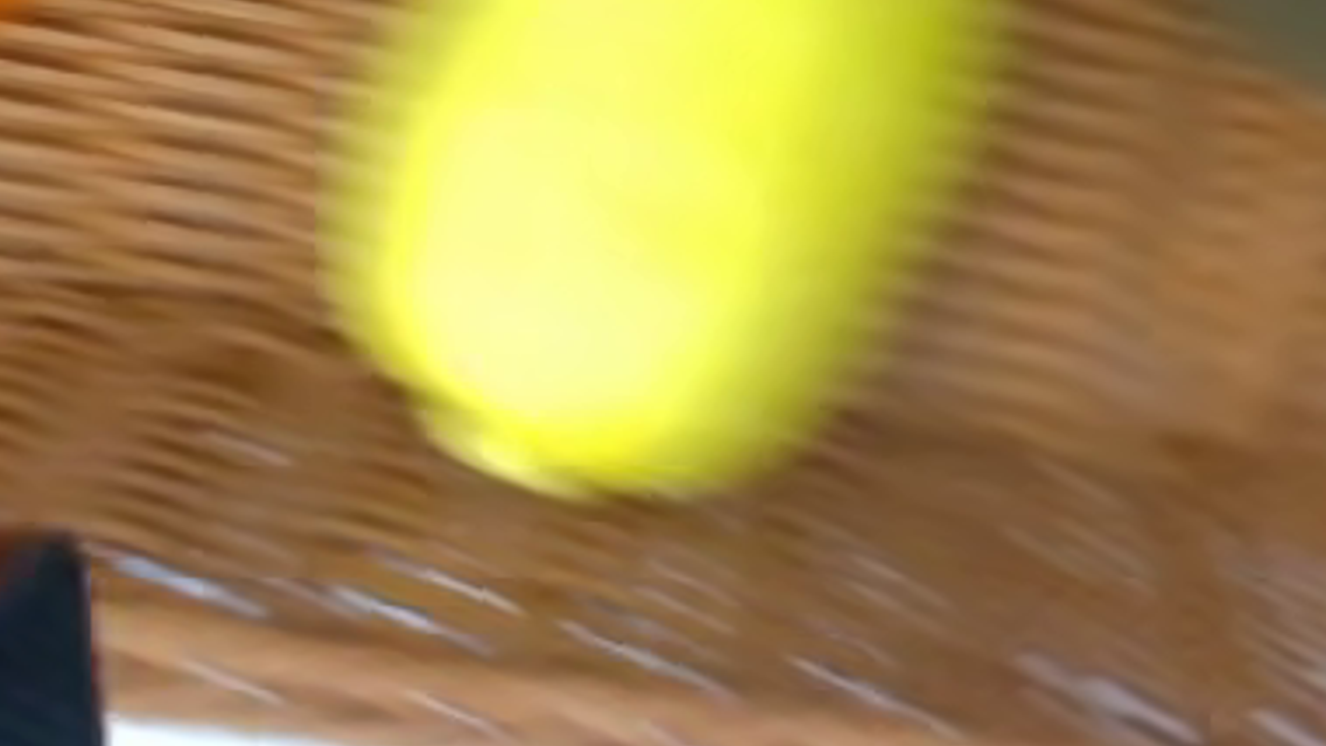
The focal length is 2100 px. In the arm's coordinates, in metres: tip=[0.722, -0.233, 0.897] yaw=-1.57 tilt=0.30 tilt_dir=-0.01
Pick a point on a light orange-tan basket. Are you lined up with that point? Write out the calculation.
Light orange-tan basket: pixel (1170, 565)
Going straight down, the gripper lands at: (795, 290)
Offset right in the image ≈ 0.046 m
Offset up in the image ≈ -0.040 m
Image right, in the arm's axes = (cos(yaw), sin(yaw)) = (cos(-1.57), sin(-1.57)) = (0.001, -1.000)
Image up, in the arm's axes = (-sin(yaw), cos(yaw)) = (1.000, 0.001)
Move = offset right × image right + offset up × image up = 0.046 × (0.001, -1.000) + (-0.040) × (1.000, 0.001) = (-0.040, -0.046) m
Target = tip + move = (0.722, -0.233) + (-0.040, -0.046) = (0.682, -0.279) m
Length of the move = √((-0.040)² + (-0.046)²) = 0.061 m
Lined up (within 0.02 m)? 0.061 ≥ 0.02, so no
